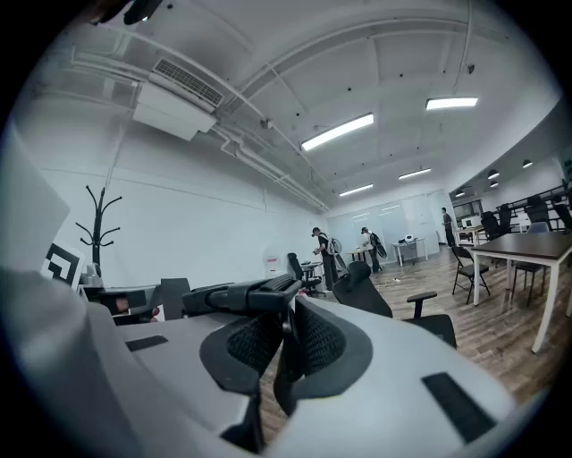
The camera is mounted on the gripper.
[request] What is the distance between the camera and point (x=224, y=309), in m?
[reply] ~0.079 m
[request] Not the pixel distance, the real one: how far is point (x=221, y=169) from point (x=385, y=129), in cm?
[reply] ~475.3 cm
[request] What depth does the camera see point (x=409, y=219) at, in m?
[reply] ~4.448 m
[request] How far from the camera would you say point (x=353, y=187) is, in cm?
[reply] ~577.0 cm
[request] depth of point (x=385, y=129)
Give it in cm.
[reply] ~303.7 cm
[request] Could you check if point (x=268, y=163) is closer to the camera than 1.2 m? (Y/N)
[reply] N
